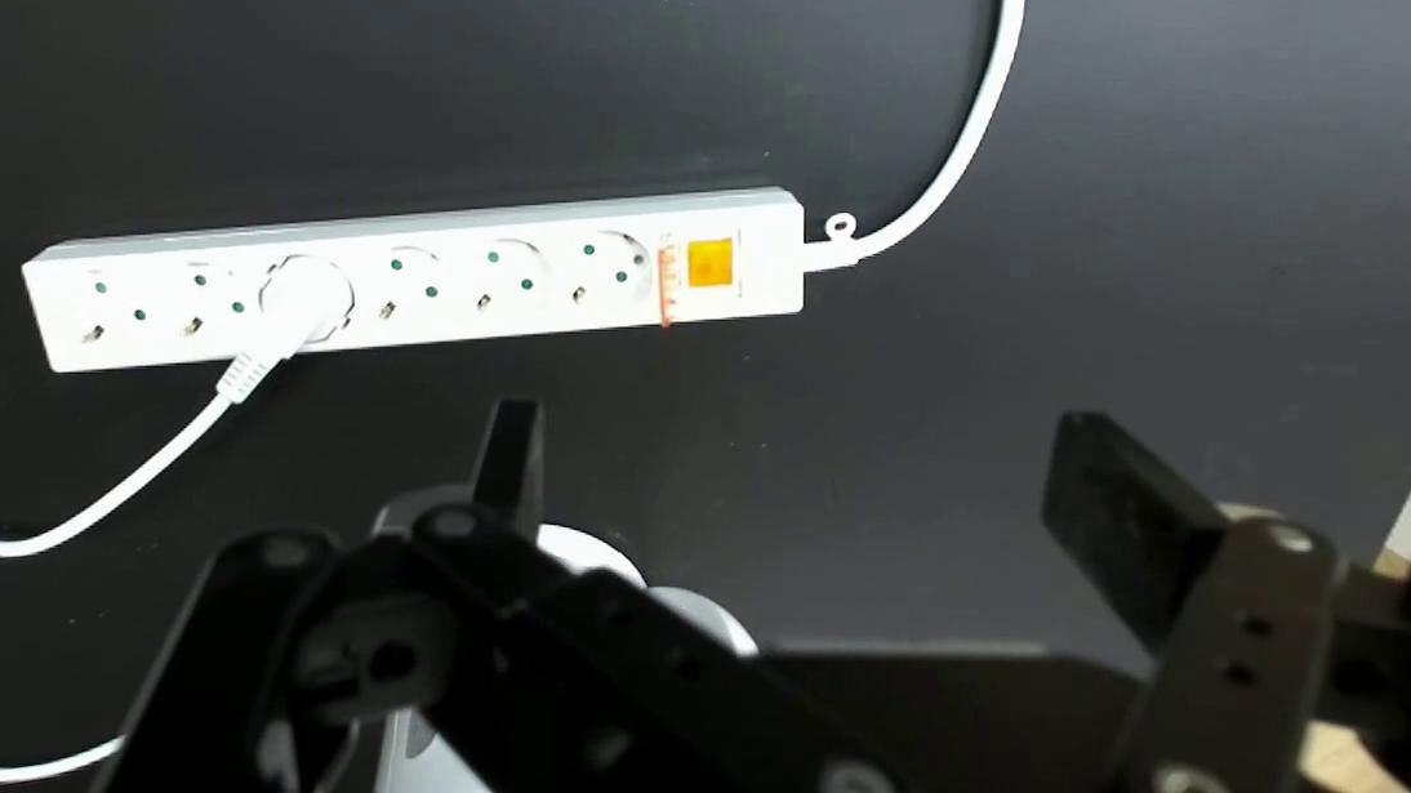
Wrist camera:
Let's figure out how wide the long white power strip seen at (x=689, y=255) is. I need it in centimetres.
Around 5.4 centimeters
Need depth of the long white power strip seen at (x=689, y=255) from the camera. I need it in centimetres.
Around 40.6 centimeters
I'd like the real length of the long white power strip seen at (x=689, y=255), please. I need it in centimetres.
Around 32.2 centimeters
